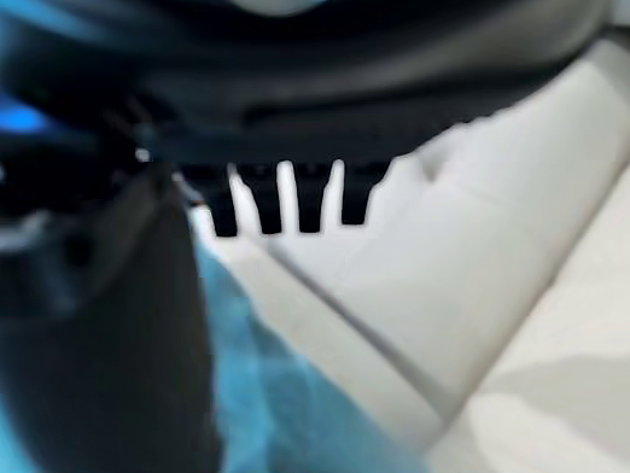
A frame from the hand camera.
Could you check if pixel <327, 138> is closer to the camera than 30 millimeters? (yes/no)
no
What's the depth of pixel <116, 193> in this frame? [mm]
58 millimeters from the camera.
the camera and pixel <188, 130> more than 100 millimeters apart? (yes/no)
no
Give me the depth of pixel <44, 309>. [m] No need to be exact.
0.06 meters, roughly.
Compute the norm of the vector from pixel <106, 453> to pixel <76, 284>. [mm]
That's roughly 41 millimeters.
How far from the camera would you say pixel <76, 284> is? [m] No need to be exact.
0.06 meters.
